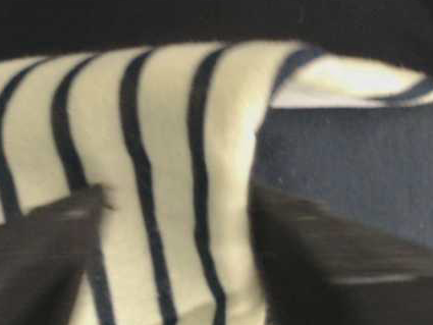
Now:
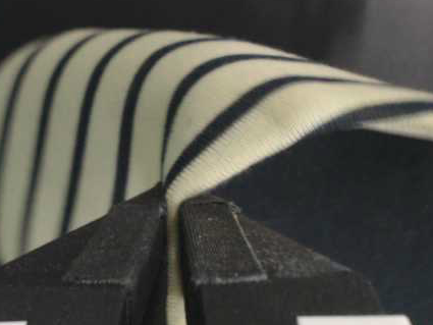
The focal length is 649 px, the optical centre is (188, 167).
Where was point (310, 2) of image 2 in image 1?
out of view
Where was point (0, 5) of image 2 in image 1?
out of view
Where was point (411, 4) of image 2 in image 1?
out of view
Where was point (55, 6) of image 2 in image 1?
out of view
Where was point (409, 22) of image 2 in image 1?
out of view
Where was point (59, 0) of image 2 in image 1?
out of view
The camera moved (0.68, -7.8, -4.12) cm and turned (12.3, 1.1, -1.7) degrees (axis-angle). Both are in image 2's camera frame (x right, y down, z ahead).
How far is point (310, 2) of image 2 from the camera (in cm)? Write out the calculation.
In image 1: out of view, so can't triangulate
Estimated depth ≈ 25.0 cm
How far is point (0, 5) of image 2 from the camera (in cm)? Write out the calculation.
In image 1: out of view, so can't triangulate
Estimated depth ≈ 25.8 cm
